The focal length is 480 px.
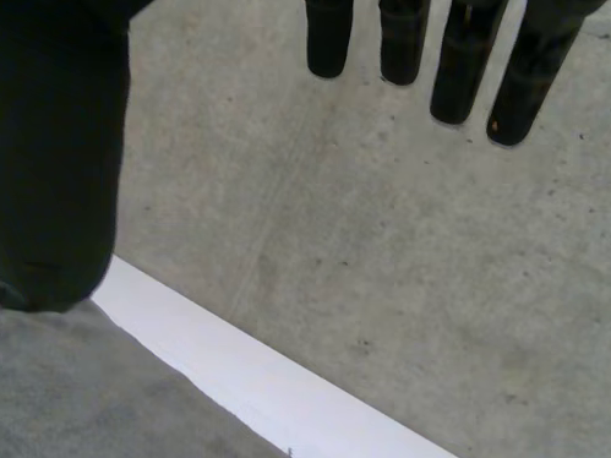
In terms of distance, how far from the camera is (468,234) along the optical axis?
2.086ft

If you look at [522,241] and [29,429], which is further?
[522,241]

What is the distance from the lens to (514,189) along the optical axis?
2.019ft

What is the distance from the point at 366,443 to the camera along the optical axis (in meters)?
0.574

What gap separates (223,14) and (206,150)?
21.2cm

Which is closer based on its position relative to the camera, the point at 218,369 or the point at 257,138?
the point at 218,369

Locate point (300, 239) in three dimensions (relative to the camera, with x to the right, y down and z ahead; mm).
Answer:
(-7, 16, 718)

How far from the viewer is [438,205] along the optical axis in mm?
648

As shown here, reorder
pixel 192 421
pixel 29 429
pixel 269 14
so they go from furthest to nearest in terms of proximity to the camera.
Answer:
pixel 269 14 > pixel 192 421 > pixel 29 429

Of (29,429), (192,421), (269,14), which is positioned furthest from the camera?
(269,14)

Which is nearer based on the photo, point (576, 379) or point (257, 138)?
point (576, 379)

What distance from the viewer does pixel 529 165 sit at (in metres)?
0.609

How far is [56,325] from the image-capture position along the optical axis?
52.2cm

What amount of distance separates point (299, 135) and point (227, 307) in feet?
0.952

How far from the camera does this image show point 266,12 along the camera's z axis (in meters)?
0.730

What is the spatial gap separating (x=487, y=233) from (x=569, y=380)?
0.210 meters

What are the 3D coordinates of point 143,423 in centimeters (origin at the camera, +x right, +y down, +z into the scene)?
(-14.9, 17.9, 44.1)

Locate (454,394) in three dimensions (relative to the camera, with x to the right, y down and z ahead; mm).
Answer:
(202, 225, 645)

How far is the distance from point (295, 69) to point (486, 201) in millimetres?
333

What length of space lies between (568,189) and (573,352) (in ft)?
0.670

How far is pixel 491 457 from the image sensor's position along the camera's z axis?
62.9 centimetres

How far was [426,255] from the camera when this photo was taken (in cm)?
65.5

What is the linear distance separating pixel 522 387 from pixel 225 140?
0.550 metres
